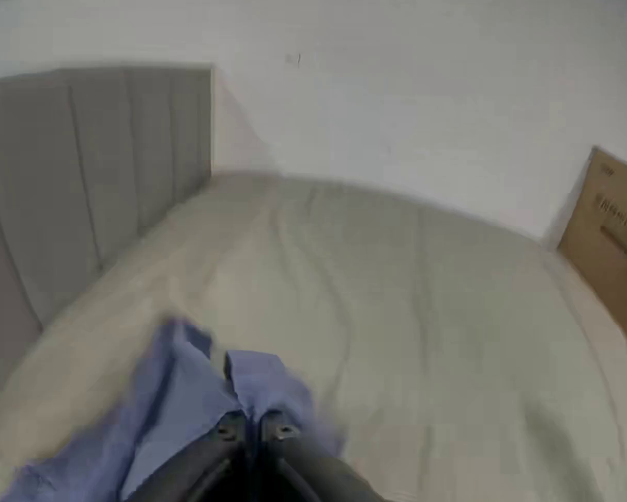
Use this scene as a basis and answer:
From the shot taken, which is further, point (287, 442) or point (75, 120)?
point (75, 120)

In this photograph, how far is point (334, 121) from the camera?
3.063 ft

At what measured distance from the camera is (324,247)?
23.17 inches

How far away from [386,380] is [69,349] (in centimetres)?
40.7

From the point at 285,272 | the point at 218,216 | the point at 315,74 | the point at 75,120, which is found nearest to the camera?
the point at 75,120

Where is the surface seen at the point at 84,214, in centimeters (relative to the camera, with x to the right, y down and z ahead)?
(-34.2, -6.9, 35.4)

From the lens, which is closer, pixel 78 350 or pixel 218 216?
pixel 78 350

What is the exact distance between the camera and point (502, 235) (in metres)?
0.943

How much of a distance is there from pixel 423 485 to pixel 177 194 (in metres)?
0.763

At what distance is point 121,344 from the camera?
297 millimetres

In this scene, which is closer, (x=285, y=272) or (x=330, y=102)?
(x=285, y=272)

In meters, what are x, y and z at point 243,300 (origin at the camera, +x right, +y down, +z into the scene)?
(-0.101, 0.072, 0.413)

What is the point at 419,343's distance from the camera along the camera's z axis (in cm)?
40.2

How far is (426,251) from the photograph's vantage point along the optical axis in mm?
673

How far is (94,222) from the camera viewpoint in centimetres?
38.1

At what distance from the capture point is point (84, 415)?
20.4 centimetres

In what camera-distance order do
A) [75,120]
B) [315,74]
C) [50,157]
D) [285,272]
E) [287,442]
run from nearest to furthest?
[287,442] < [50,157] < [75,120] < [285,272] < [315,74]

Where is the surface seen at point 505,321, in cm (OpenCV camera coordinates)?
(38.2, 12.0, 49.6)

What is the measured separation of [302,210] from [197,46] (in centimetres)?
68.8

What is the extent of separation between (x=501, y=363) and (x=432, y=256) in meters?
0.303

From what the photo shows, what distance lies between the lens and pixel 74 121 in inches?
11.67

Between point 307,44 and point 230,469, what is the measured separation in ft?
3.400

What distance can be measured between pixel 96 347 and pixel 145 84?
19.51 inches
